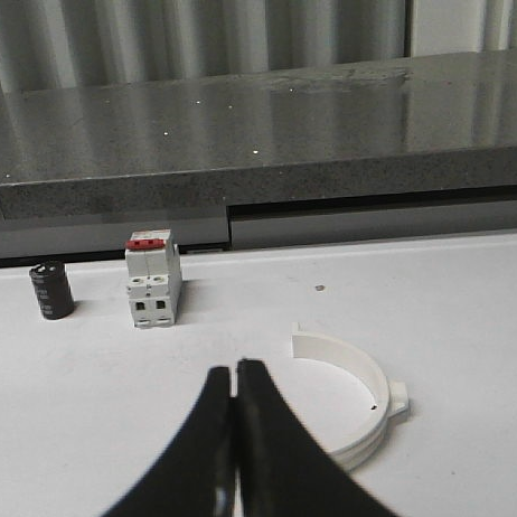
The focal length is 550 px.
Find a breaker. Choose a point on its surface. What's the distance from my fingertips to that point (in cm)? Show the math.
Where the fingertips would meet: pixel (245, 406), depth ≈ 11.7 cm
Breaker: pixel (151, 251), depth ≈ 46.4 cm
Forward = object depth - fingertip depth = 46.4 - 11.7 = 34.7 cm
Right of the fingertips ≈ -7.0 cm
Down from the fingertips ≈ -3.6 cm
Total distance = √(forward² + right² + down²) = √(34.7² + (-7.0)² + (-3.6)²) = 35.6 cm
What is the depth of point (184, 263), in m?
0.581
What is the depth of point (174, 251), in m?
0.508
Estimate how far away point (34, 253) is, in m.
0.611
